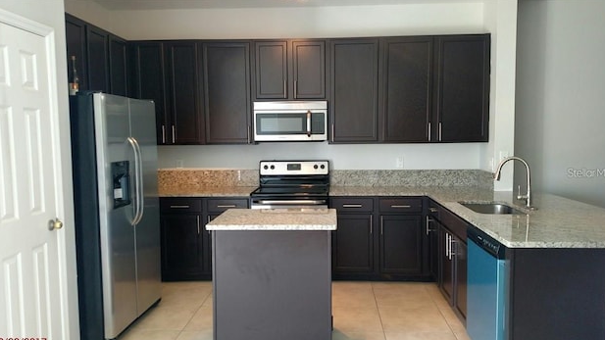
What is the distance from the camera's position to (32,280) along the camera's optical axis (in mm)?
2388

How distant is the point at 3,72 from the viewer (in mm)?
2166

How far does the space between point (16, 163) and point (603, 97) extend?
4.95 metres

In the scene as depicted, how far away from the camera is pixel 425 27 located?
14.7ft

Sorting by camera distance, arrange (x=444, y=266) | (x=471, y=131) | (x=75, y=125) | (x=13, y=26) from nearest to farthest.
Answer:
(x=13, y=26), (x=75, y=125), (x=444, y=266), (x=471, y=131)

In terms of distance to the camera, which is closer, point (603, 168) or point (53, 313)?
point (53, 313)

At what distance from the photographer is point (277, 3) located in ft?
14.5

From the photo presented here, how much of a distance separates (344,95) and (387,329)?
222cm

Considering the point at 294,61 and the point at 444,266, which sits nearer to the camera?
the point at 444,266

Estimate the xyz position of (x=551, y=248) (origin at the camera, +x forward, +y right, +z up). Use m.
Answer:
(2.20, 1.27, -0.40)

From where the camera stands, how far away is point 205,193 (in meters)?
4.22

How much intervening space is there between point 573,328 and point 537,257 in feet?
1.37

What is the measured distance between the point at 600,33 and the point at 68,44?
4.78 metres

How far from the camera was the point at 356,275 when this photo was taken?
4215 millimetres

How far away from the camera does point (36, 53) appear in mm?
2433

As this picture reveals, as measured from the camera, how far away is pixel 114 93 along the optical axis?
12.9ft

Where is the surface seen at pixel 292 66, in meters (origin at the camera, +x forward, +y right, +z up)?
(4.30, -0.10, 1.03)

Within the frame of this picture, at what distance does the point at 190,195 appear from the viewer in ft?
13.8

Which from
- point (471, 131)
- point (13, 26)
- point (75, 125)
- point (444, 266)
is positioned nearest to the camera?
point (13, 26)

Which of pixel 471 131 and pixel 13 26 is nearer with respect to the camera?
pixel 13 26

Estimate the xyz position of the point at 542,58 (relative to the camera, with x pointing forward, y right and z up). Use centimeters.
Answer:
(431, 239, 111)

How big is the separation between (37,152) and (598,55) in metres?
4.87

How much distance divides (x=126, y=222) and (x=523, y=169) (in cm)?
376
